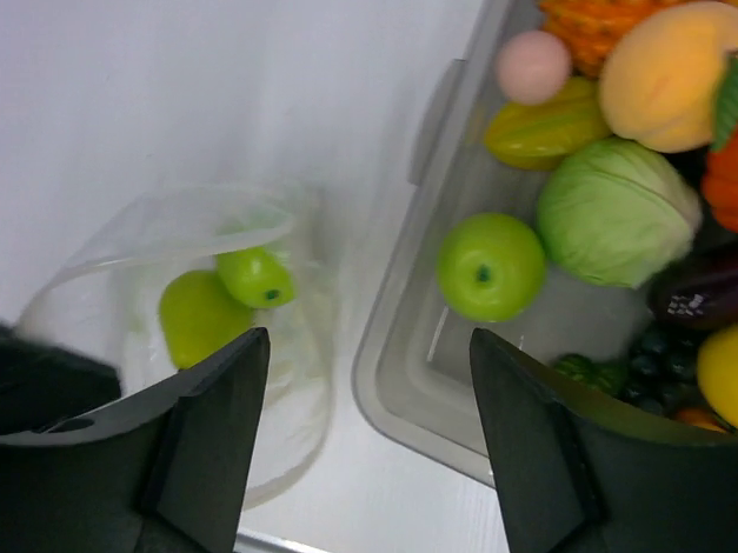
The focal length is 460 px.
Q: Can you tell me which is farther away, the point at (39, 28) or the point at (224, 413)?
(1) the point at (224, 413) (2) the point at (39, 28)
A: (2)
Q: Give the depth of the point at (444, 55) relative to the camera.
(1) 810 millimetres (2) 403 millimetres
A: (2)
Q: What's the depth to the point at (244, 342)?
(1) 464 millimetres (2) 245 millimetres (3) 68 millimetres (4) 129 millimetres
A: (4)
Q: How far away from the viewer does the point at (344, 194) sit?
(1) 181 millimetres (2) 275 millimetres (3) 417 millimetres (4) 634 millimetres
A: (3)
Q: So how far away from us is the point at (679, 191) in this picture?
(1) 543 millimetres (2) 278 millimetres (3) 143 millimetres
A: (2)
